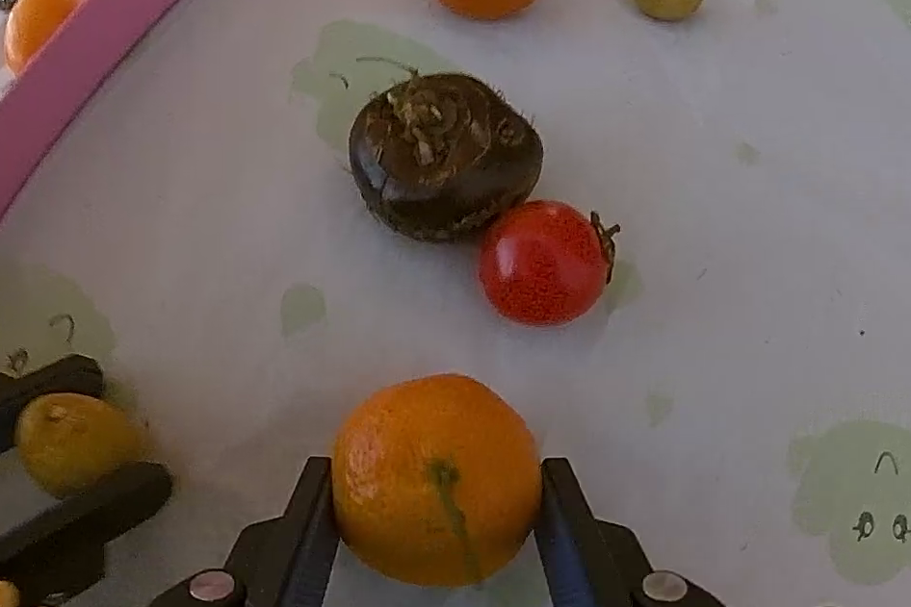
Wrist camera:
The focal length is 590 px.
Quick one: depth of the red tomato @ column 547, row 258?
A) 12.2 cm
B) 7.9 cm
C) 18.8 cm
A) 12.2 cm
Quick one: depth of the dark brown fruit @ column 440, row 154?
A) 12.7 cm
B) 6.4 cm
A) 12.7 cm
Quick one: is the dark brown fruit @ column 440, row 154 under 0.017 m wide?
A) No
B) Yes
A) No
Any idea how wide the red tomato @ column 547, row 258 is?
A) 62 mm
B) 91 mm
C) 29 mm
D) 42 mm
C) 29 mm
